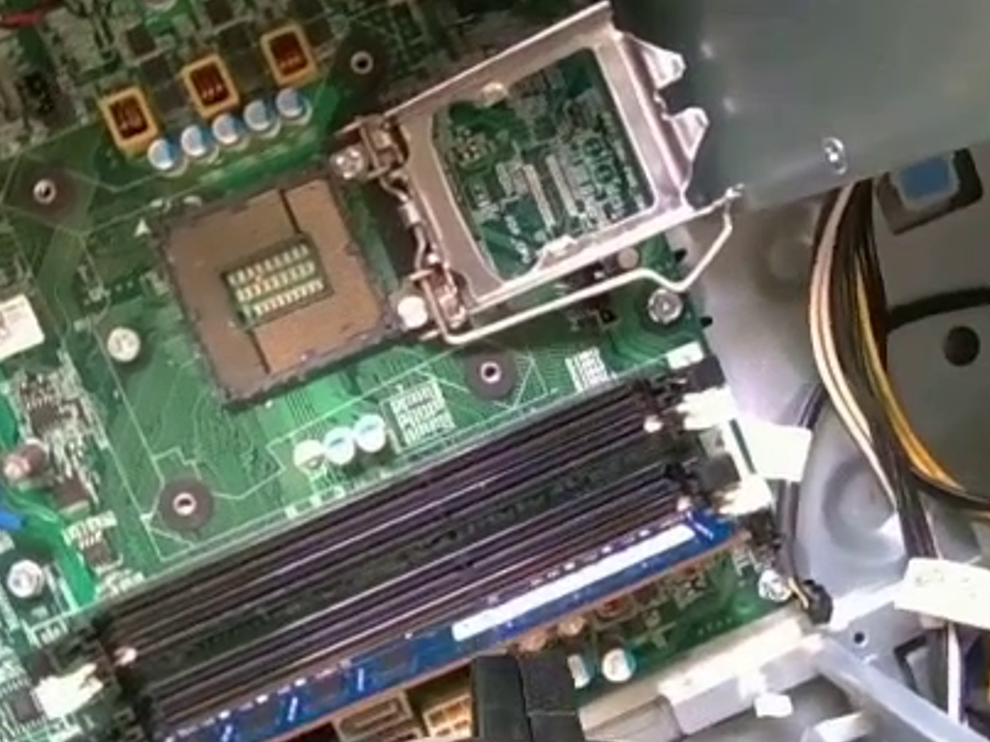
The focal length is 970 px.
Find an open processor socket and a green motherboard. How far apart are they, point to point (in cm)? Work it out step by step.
Open processor socket: at (268, 273), depth ≈ 21.7 cm
Green motherboard: at (23, 507), depth ≈ 21.5 cm
Difference in the image plane ≈ 7.5 cm
Depth difference = 21.7 - 21.5 = 0.2 cm
Distance = √(difference in the image plane² + depth difference²) = √(7.5² + 0.2²) = 7.5 cm
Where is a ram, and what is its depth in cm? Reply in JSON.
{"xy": [391, 659], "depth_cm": 20.7}
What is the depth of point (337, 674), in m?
0.21
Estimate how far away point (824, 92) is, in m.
0.16
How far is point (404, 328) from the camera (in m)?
0.22
